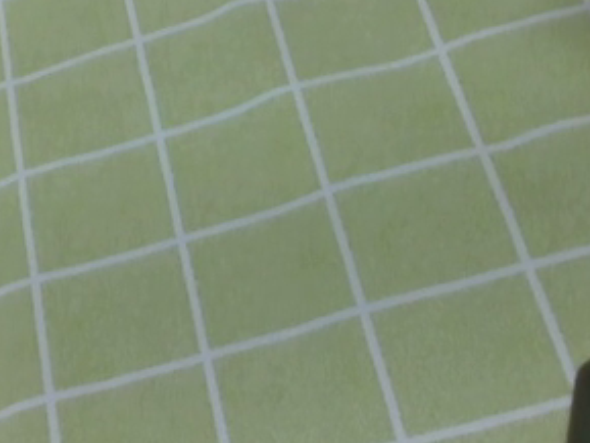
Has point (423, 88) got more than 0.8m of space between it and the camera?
no
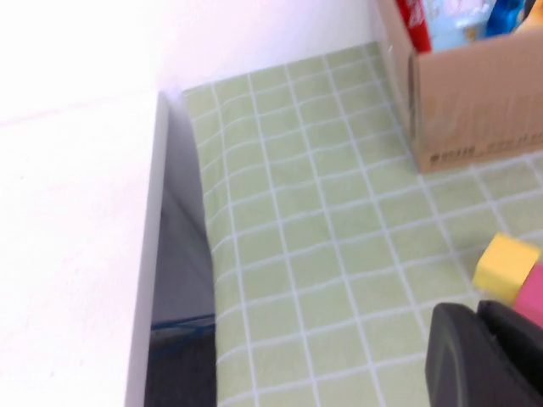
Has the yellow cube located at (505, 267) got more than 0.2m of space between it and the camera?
yes
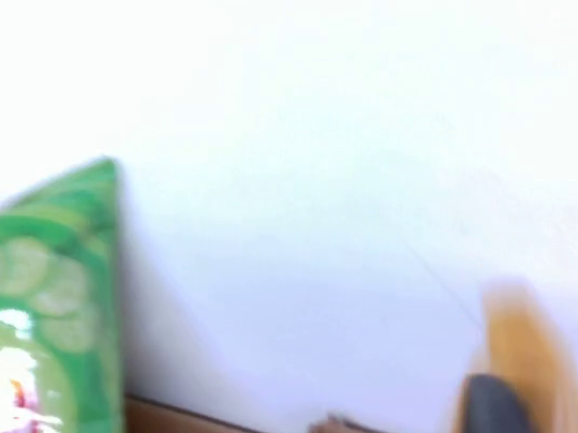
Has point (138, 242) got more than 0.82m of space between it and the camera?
no
